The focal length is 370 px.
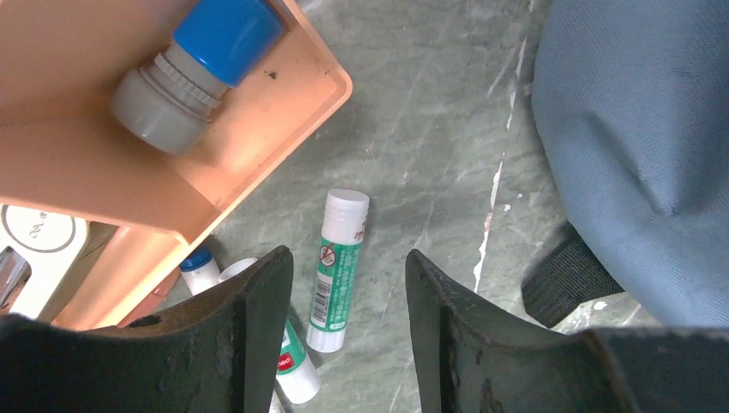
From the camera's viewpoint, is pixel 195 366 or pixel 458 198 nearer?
pixel 195 366

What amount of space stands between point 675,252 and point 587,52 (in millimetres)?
78

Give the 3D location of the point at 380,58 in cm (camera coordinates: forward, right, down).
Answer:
(16.3, 0.8, -6.6)

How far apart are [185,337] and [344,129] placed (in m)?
0.13

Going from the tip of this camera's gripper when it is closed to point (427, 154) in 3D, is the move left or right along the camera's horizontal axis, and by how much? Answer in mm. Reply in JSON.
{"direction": "right", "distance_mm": 37}

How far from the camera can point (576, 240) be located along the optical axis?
19.7 centimetres

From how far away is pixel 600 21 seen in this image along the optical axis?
5.31 inches

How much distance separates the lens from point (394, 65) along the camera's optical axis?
0.17 meters

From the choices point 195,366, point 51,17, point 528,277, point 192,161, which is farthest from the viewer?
point 528,277

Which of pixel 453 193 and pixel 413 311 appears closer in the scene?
pixel 413 311

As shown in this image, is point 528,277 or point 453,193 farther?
point 528,277

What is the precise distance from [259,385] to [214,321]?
0.04 metres

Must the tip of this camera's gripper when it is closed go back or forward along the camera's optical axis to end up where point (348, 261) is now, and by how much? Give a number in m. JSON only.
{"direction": "forward", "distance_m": 0.024}

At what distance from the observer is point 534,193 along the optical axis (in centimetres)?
19.5

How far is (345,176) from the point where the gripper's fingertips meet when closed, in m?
0.04

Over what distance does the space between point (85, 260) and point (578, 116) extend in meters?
0.19

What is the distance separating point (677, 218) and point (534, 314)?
108mm

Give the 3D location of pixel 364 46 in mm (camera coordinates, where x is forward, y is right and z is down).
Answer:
(161, 0, -70)

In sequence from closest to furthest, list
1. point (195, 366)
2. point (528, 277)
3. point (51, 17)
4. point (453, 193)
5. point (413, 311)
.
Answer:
1. point (195, 366)
2. point (51, 17)
3. point (413, 311)
4. point (453, 193)
5. point (528, 277)

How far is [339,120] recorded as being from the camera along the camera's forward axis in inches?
6.66

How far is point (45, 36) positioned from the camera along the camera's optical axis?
90mm

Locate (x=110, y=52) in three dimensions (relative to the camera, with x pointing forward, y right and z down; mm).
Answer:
(115, -80, -49)

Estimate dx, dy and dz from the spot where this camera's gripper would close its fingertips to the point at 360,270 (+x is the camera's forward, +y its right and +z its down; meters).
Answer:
(0.045, 0.005, 0.015)

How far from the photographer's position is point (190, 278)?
0.17 meters

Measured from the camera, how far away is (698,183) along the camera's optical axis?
0.12 meters

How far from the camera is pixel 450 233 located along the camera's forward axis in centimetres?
19.5

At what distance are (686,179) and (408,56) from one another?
113mm
